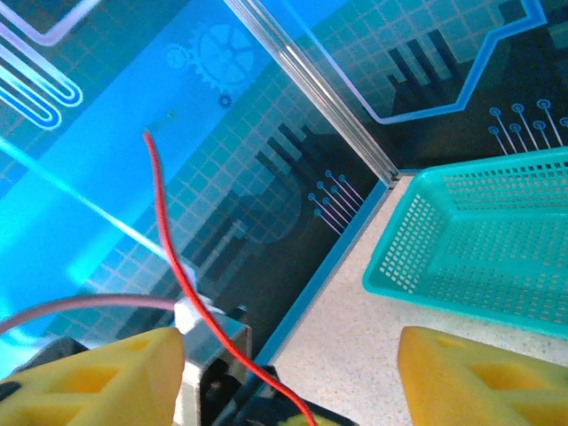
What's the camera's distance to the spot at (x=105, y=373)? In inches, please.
Estimated at 3 in.
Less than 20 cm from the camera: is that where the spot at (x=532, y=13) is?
no
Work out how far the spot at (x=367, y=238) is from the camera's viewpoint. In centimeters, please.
The depth is 80 cm.
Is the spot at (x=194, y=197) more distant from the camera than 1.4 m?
no
